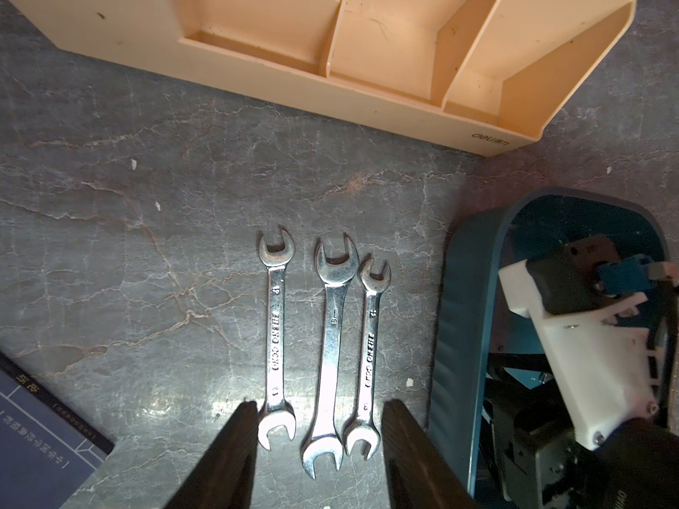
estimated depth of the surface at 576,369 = 15.3cm
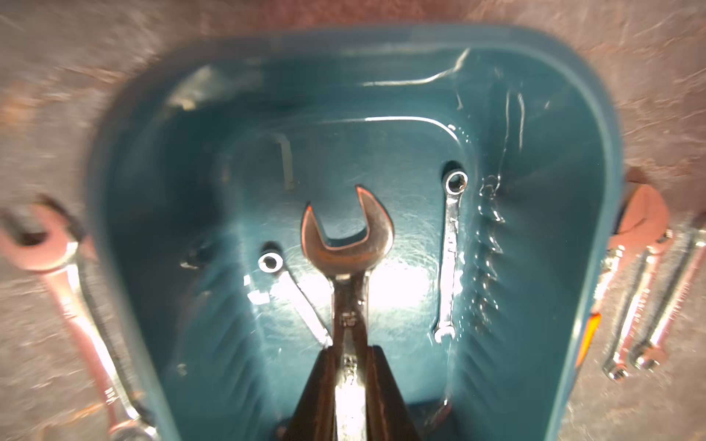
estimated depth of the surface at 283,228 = 13.9cm
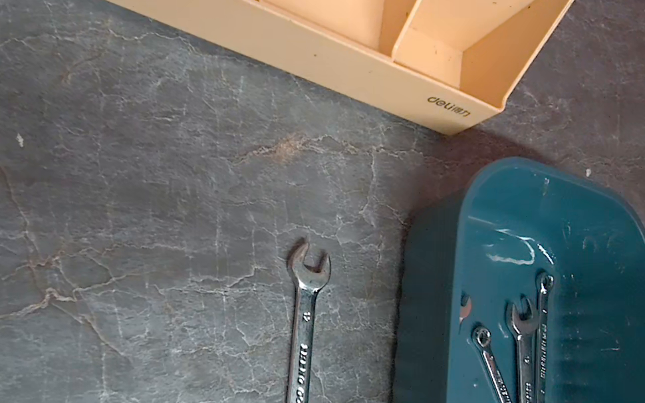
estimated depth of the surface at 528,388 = 31.9cm
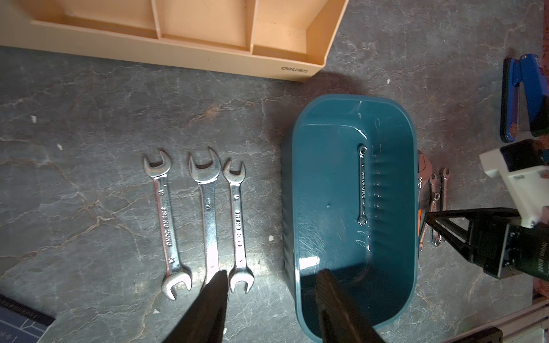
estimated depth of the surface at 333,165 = 27.1cm
